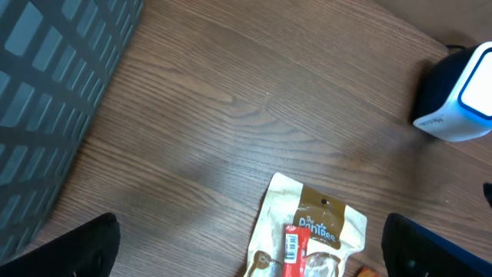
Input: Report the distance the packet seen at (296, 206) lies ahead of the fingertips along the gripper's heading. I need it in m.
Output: 0.182 m.
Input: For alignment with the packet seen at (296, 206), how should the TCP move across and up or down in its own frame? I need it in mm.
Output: 64 mm right / 149 mm down.
